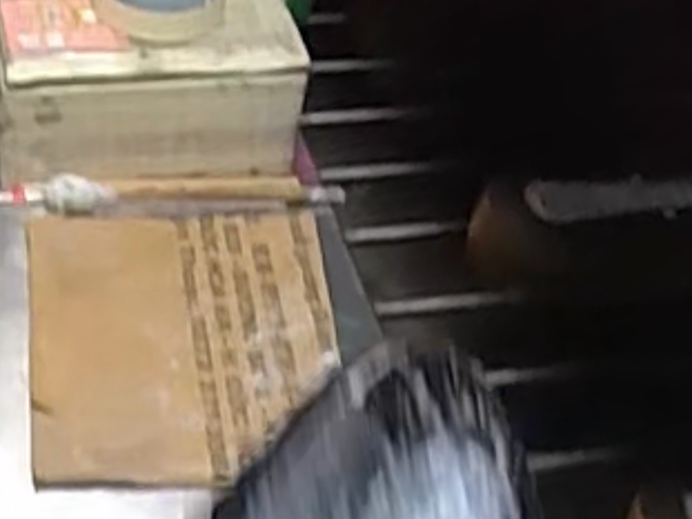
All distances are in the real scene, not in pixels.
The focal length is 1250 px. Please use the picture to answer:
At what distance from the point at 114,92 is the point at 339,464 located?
534 mm

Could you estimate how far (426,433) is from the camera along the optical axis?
0.288m

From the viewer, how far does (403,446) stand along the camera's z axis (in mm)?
277

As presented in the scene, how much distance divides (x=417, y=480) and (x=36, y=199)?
0.543 m

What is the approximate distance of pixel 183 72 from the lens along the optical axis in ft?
2.526

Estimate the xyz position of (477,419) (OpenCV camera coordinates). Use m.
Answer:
(0.030, 0.037, 0.305)

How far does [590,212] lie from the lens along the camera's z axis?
865mm

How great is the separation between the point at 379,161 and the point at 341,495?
2.301 ft

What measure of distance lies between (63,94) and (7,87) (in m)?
0.034

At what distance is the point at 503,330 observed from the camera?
0.883 meters

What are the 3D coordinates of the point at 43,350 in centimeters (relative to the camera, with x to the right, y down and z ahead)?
(-17.0, 5.2, 69.6)

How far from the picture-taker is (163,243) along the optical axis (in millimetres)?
769

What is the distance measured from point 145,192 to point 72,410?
7.54 inches

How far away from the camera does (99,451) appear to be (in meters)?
0.645

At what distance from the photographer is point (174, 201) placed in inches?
31.59

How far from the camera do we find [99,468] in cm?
64.1

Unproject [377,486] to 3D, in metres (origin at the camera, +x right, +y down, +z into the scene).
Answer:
(0.006, 0.046, 0.263)
